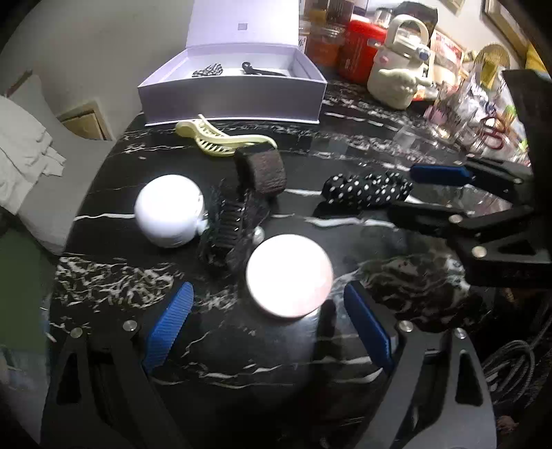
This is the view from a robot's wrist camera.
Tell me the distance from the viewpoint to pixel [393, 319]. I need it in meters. 0.072 m.
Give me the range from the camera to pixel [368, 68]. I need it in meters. 0.322 m.
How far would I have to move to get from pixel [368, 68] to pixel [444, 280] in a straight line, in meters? 0.420 m.
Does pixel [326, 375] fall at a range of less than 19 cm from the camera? Yes.
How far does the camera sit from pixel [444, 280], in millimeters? 141 mm.
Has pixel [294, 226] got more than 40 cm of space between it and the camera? No.
